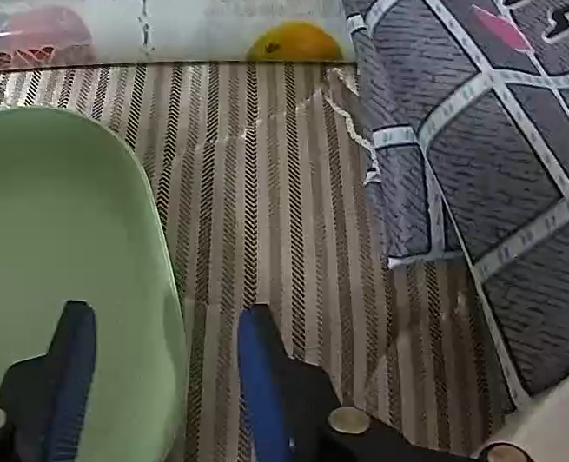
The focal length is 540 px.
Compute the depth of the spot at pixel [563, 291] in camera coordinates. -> ~12.5 centimeters.
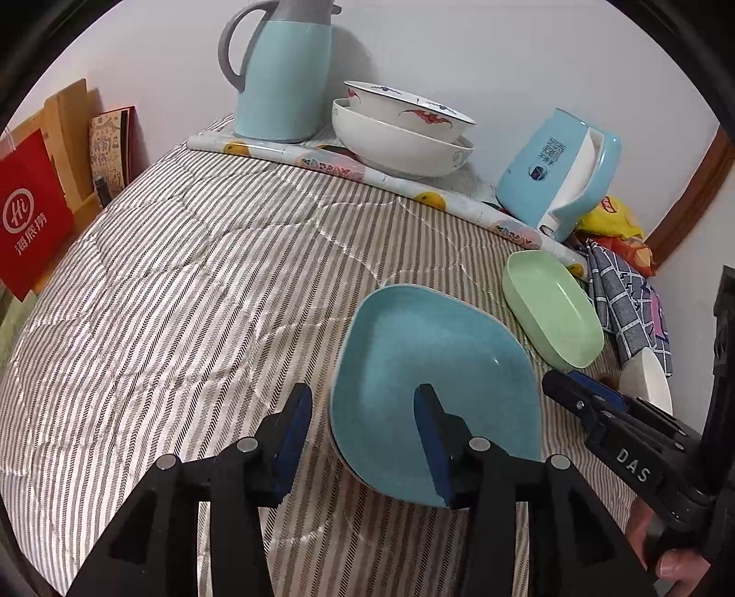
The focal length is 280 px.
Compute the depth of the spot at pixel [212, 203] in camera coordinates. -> ~23.4 centimeters.
